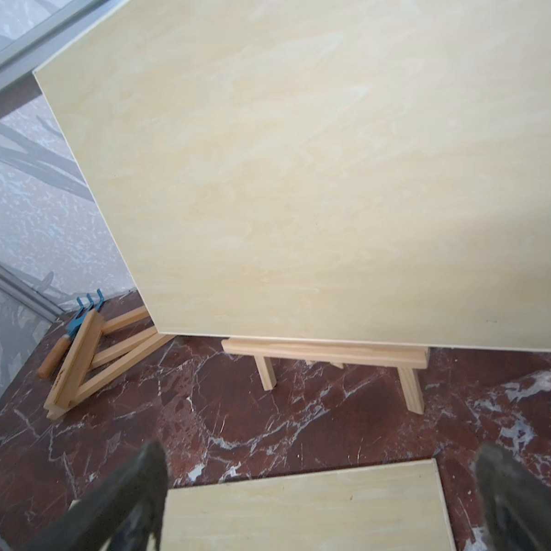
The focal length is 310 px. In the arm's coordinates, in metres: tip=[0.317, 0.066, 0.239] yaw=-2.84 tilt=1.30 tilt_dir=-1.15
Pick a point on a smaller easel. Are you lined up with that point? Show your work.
Smaller easel: at (409, 358)
Spot straight below the gripper: below the image
Error right in the image ≈ 0.022 m
Error up in the image ≈ 0.110 m
Image right, in the arm's axes = (cos(yaw), sin(yaw)) = (cos(-2.84), sin(-2.84)) = (-0.955, -0.297)
Image up, in the arm's axes = (-sin(yaw), cos(yaw)) = (0.297, -0.955)
Move = error right × image right + error up × image up = 0.022 × (-0.955, -0.297) + 0.110 × (0.297, -0.955) = (0.012, -0.112) m
New position = tip + move = (0.317, 0.066) + (0.012, -0.112) = (0.329, -0.046) m
Distance to move = √(0.012² + (-0.112)²) = 0.113 m
Lined up (within 0.02 m)? 0.113 ≥ 0.02, so no
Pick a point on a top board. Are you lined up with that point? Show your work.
Top board: at (335, 161)
Spot straight below the gripper: below the image
Error right in the image ≈ 0.011 m
Error up in the image ≈ 0.185 m
Image right, in the arm's axes = (cos(yaw), sin(yaw)) = (cos(-2.84), sin(-2.84)) = (-0.955, -0.297)
Image up, in the arm's axes = (-sin(yaw), cos(yaw)) = (0.297, -0.955)
Move = error right × image right + error up × image up = 0.011 × (-0.955, -0.297) + 0.185 × (0.297, -0.955) = (0.044, -0.180) m
New position = tip + move = (0.317, 0.066) + (0.044, -0.180) = (0.361, -0.114) m
Distance to move = √(0.044² + (-0.180)²) = 0.185 m
Lined up (within 0.02 m)? 0.185 ≥ 0.02, so no
